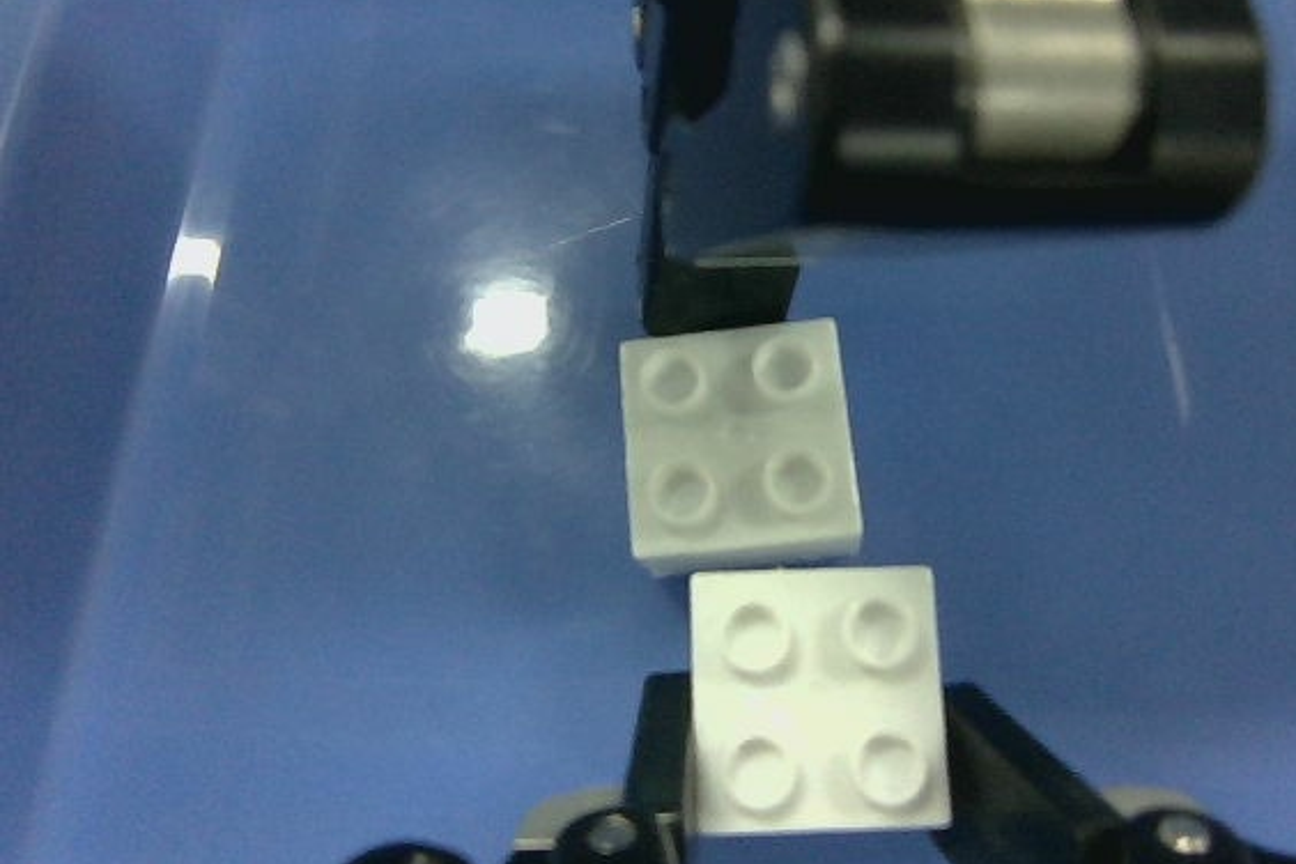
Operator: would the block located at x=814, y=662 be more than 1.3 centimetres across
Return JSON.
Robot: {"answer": true}
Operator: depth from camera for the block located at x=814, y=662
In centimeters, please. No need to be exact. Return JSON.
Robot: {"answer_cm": 14}
